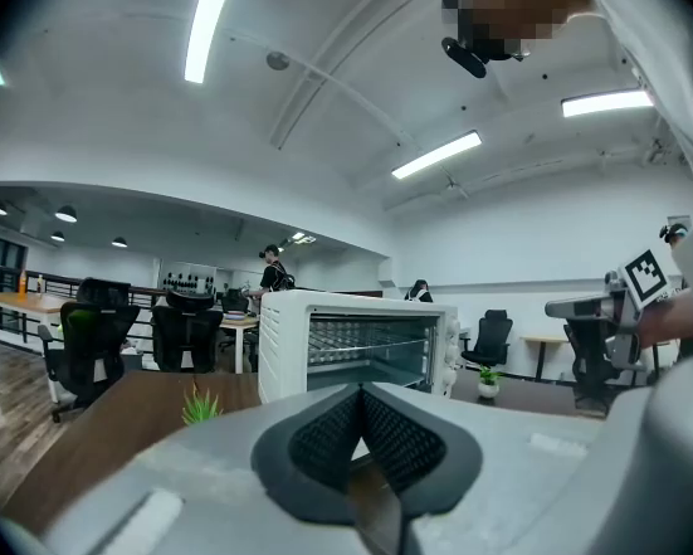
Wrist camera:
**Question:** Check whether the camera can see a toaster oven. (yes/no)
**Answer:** Yes.

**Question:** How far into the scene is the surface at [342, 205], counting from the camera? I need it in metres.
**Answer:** Roughly 3.15 m.

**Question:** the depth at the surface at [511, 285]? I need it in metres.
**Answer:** Looks like 2.16 m.

